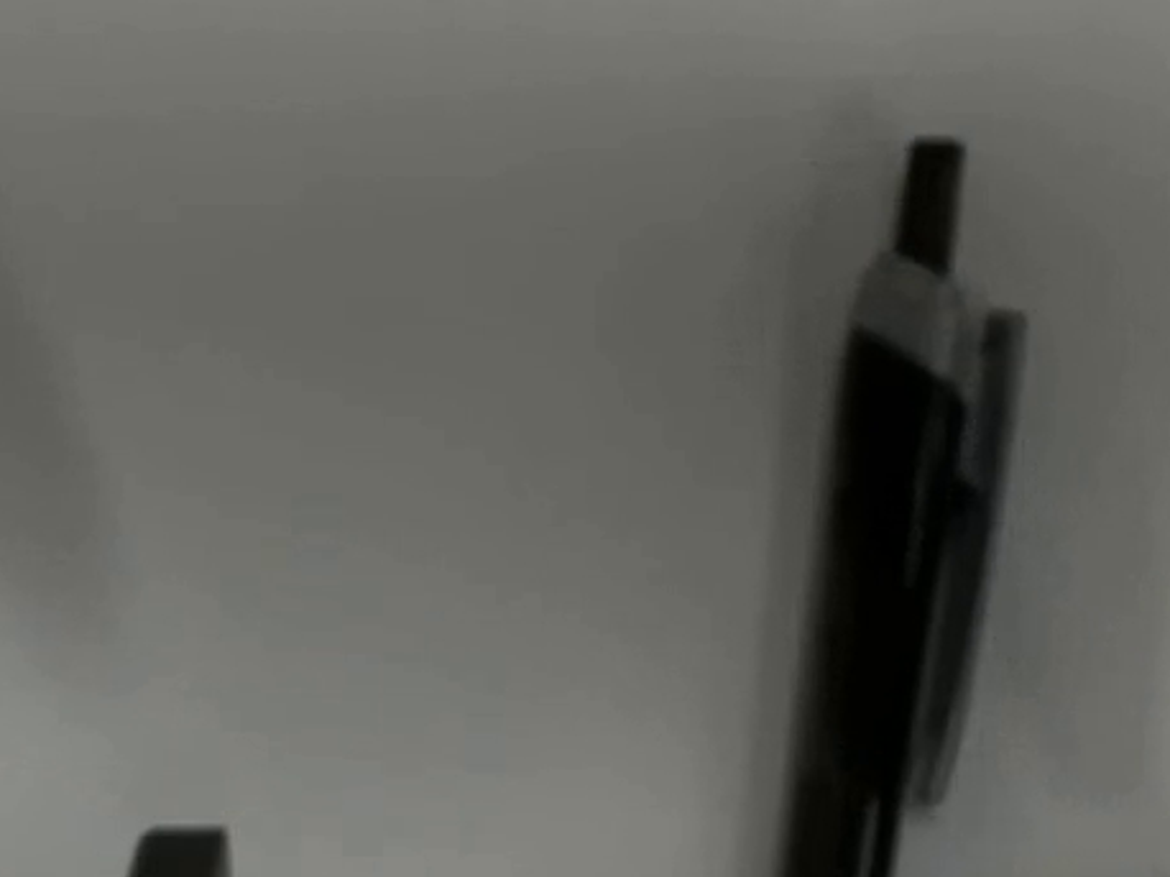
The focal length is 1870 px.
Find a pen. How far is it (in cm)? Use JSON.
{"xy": [900, 535], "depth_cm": 16.8}
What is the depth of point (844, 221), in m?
0.168
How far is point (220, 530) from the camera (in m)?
0.182
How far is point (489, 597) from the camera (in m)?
0.181
